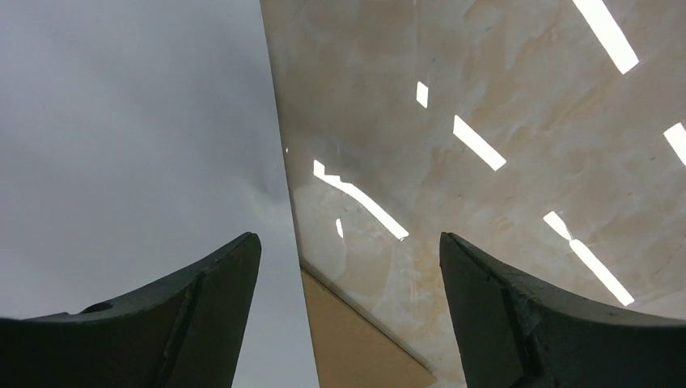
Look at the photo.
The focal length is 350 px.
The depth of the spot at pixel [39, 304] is 22 cm.
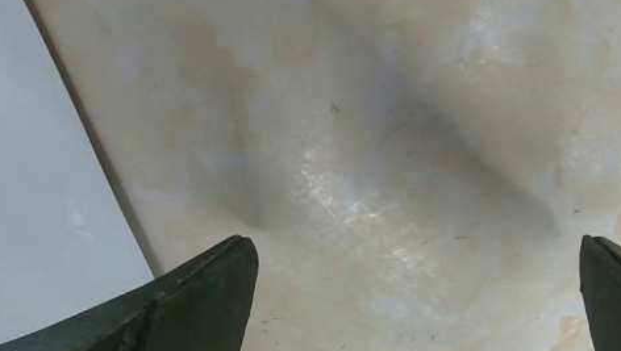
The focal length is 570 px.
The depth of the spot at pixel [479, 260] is 16 cm.
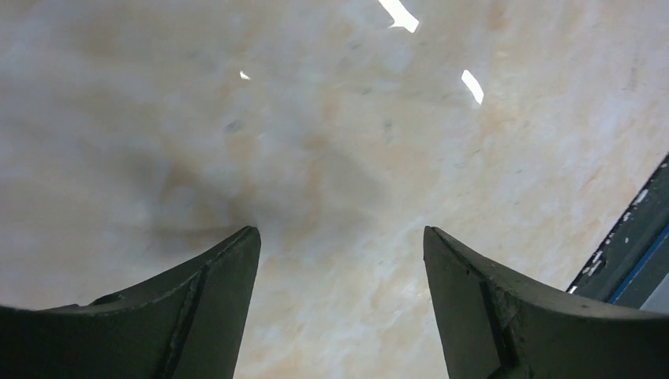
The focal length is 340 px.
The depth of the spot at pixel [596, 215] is 26 cm.
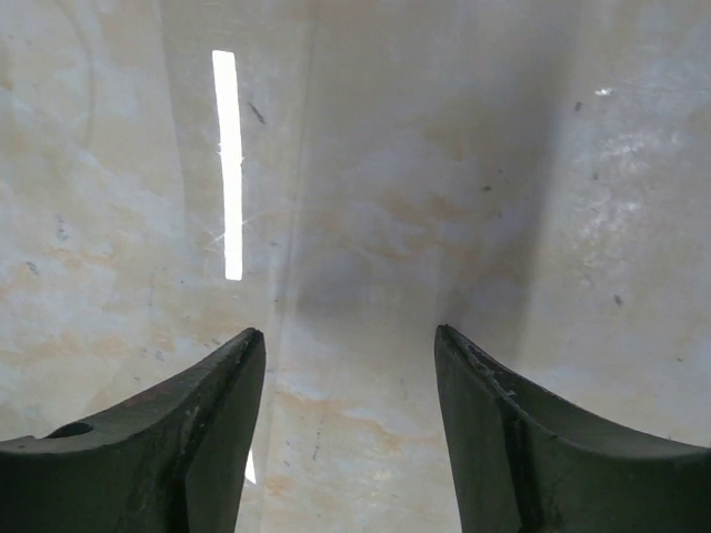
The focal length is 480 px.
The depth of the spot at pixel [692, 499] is 4 cm.
